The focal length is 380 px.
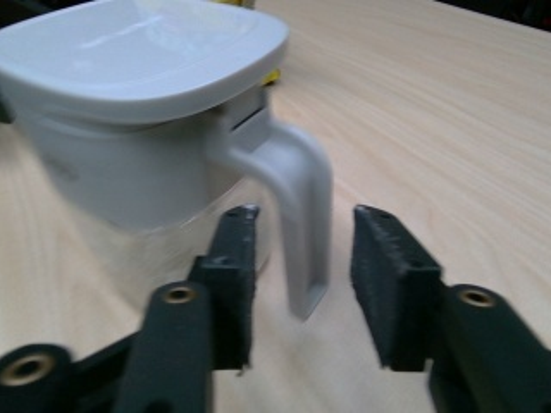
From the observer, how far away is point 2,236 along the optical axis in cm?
20.6

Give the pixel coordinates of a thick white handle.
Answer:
(302, 221)

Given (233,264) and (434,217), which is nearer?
(233,264)

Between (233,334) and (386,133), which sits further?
(386,133)

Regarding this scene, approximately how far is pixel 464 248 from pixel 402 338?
0.145 meters

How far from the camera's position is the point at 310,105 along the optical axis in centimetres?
30.7

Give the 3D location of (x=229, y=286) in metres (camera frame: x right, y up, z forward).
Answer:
(-0.009, -0.015, 0.072)

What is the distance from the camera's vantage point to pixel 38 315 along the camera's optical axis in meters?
0.170

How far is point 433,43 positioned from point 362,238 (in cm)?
39.0

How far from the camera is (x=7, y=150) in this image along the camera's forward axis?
0.872 ft

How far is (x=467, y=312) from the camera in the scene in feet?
0.210

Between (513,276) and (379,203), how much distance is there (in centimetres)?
7.6

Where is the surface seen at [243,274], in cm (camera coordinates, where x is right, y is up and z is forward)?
(-0.6, -1.3, 7.2)

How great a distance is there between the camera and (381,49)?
1.292 ft

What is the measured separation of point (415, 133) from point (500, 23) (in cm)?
28.7

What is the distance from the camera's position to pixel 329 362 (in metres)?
0.155

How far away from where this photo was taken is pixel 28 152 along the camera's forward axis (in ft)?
0.867

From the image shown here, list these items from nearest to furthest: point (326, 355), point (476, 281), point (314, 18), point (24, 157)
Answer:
point (326, 355)
point (476, 281)
point (24, 157)
point (314, 18)
